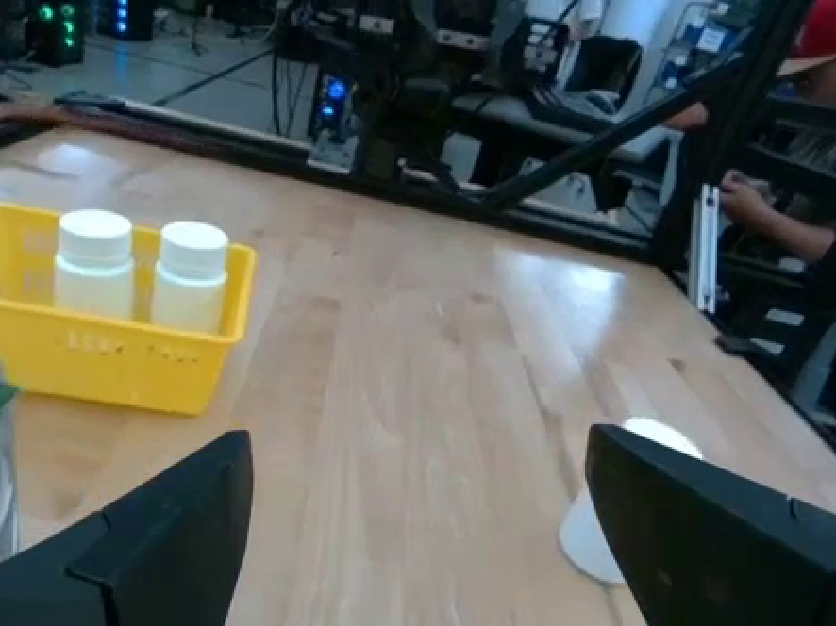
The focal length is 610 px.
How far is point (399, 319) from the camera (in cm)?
46.0
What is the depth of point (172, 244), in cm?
32.2
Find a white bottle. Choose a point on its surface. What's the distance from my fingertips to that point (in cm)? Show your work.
Where the fingertips would meet: pixel (416, 446), depth ≈ 11.0 cm
White bottle: pixel (193, 255), depth ≈ 32.1 cm
Ahead = object depth - fingertip depth = 32.1 - 11.0 = 21.1 cm
Right of the fingertips ≈ -9.8 cm
Down from the fingertips ≈ -6.4 cm
Total distance = sqrt(ahead^2 + right^2 + down^2) = sqrt(21.1^2 + (-9.8)^2 + (-6.4)^2) = 24.1 cm
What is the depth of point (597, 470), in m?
0.103
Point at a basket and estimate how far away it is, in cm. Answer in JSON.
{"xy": [76, 355], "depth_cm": 27.9}
